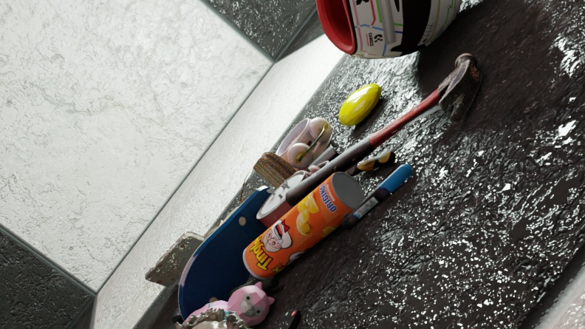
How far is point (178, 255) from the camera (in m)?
1.533
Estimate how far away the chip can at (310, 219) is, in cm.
99.5
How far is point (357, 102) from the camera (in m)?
1.202
